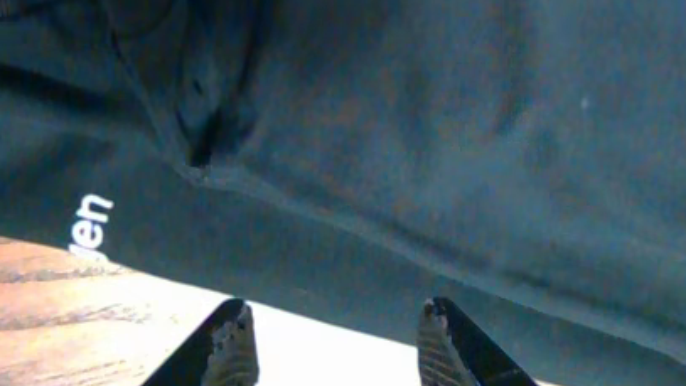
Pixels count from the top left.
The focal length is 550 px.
Is the small white logo at column 88, row 233 leftwards compared to the claw? Write 1 for yes and 0 for no.
1

Need to align with the black fabric at column 324, row 80: what's my horizontal and vertical correction?
Left by 0.004 m, then up by 0.008 m

If the hand keeps moving straight where it points, how far until the fingertips are level with the black fabric at column 324, row 80?
0.098 m

How far should I advance the hand so its fingertips are level with the small white logo at column 88, row 233?
0.069 m

